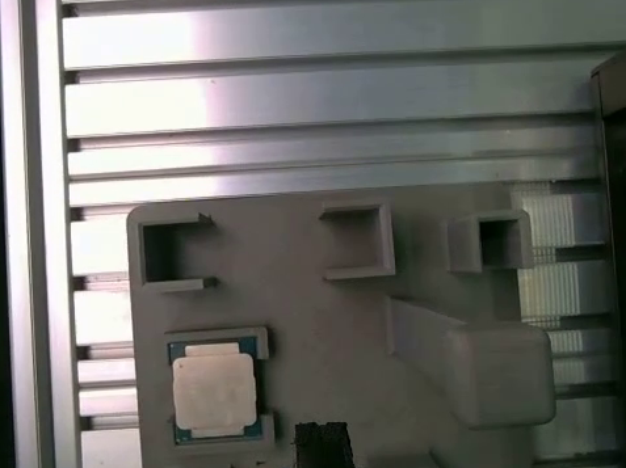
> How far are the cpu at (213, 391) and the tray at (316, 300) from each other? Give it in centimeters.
about 7.4 centimeters
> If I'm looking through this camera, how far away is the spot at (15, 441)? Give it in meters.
about 0.284 meters
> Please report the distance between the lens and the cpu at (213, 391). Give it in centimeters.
about 27.0 centimeters
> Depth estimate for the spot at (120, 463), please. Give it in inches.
about 11.3 inches
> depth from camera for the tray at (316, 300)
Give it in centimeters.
about 29.1 centimeters
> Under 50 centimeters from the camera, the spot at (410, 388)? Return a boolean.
true
